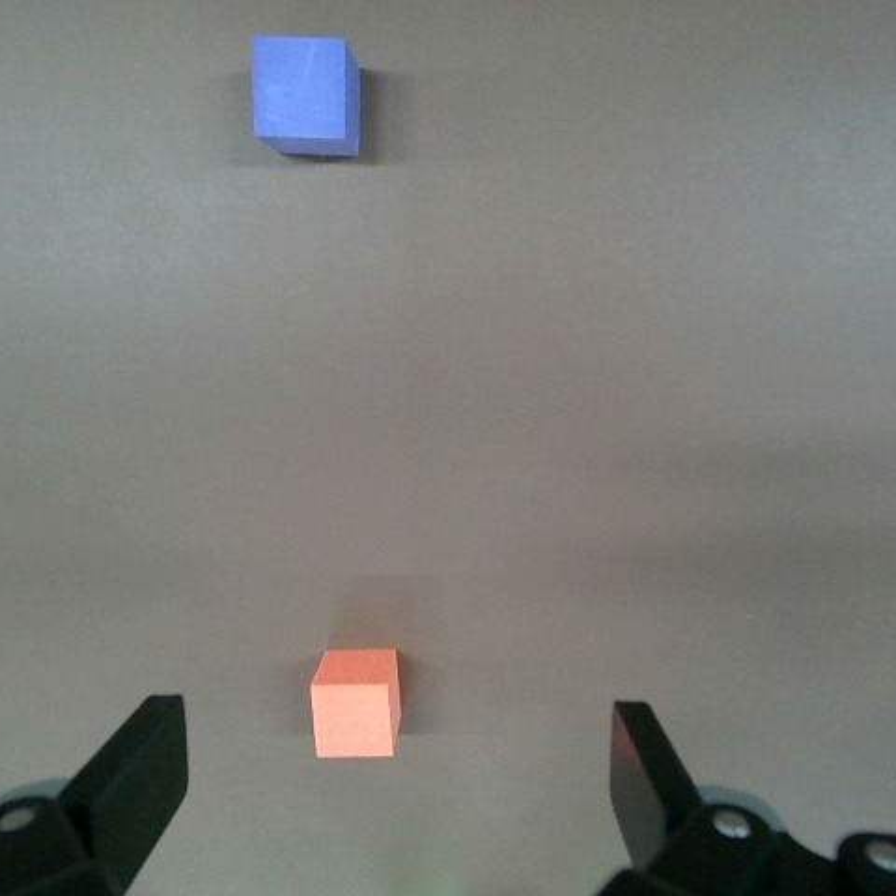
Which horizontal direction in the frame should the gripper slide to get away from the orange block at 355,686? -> right
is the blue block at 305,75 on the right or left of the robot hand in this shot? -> left
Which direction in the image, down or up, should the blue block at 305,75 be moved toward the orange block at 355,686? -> down
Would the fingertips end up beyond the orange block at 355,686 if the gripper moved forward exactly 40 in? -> yep
